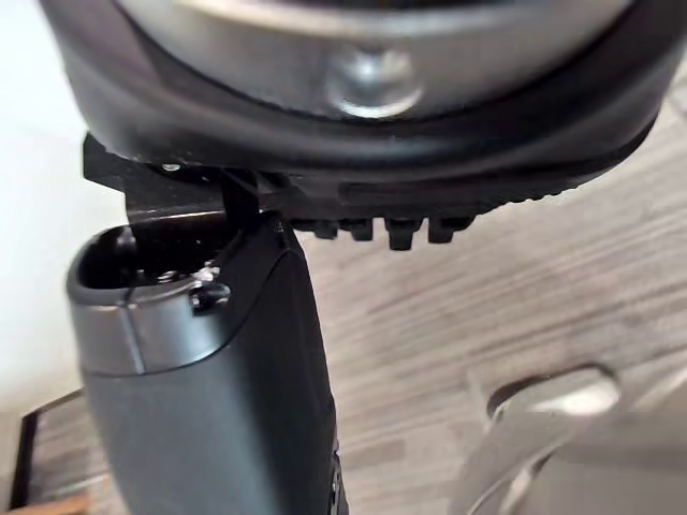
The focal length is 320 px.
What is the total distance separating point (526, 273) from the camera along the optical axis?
563 mm

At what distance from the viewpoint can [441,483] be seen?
582mm

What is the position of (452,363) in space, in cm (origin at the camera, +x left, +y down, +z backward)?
(-18.8, 18.7, -59.8)

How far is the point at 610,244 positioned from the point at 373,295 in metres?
0.417

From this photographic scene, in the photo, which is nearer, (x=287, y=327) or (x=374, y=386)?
(x=287, y=327)

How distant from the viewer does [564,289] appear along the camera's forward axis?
53.6 cm

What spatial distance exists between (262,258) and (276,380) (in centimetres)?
2.3

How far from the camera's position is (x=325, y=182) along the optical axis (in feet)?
0.208

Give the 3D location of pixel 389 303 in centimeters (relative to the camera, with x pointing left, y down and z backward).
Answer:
(-8.0, 8.6, -66.9)

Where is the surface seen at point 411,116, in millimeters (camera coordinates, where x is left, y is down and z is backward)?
(-9, -22, -50)

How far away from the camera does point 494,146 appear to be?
5.1 centimetres

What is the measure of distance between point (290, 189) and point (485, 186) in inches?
1.52

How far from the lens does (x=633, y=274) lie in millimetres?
499

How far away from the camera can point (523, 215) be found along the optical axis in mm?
577

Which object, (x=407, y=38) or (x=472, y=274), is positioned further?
(x=472, y=274)

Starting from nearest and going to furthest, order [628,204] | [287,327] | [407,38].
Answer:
[407,38]
[287,327]
[628,204]

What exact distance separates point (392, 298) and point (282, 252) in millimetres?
612

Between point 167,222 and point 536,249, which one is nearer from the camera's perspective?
point 167,222

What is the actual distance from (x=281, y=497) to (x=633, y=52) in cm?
9.3

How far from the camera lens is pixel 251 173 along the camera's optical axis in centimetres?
6.1

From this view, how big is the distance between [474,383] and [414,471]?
0.204 metres

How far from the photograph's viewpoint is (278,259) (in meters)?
0.066

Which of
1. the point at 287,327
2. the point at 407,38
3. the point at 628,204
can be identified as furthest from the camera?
the point at 628,204
